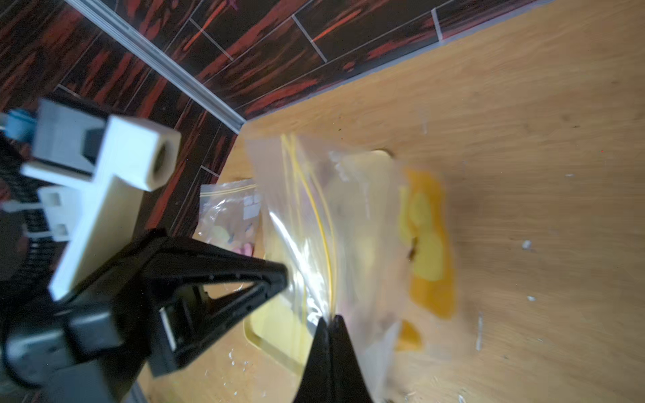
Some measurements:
Query: Checking: how far is the spot at pixel 277,134 from my camera right now?
Result: Around 23.3 in
Query: Checking: how far is the spot at pixel 160,128 from my camera right now?
Result: Around 4.6 in
Query: Checking: how far is the spot at pixel 504,361 from my camera right now?
Result: Around 7.4 in
